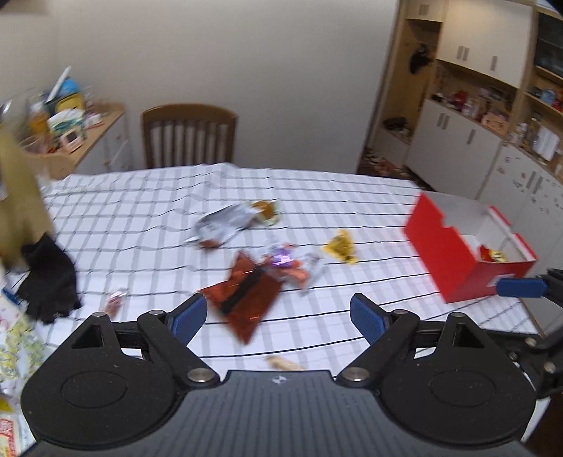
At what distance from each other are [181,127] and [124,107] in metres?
0.30

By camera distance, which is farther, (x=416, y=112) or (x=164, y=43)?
(x=416, y=112)

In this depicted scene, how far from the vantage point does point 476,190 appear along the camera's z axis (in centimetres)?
173.4

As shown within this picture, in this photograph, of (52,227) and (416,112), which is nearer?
(52,227)

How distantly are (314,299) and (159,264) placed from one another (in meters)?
0.24

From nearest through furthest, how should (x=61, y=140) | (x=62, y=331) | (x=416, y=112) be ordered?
(x=62, y=331) → (x=61, y=140) → (x=416, y=112)

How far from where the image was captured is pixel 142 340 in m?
0.08

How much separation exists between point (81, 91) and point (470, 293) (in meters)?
1.44

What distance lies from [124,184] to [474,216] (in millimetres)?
858

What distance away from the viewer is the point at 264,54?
0.98 metres

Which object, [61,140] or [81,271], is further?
[61,140]

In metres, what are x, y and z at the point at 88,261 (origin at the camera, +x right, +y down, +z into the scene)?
(-0.310, 0.043, 0.346)

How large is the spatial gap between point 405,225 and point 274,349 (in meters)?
0.40

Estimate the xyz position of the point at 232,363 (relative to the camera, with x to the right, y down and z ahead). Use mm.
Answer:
(-54, 150, 278)

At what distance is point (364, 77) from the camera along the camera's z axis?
115.2 centimetres

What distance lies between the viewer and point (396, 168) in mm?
2642

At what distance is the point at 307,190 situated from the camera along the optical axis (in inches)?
24.08

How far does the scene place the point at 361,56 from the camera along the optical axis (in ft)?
3.52

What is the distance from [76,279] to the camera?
1.030ft

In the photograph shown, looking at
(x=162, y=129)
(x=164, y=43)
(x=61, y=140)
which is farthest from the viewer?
(x=162, y=129)

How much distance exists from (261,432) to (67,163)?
2.453 feet

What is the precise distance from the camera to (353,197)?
2.038ft

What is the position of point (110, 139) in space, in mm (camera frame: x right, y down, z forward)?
(-642, -365, 806)
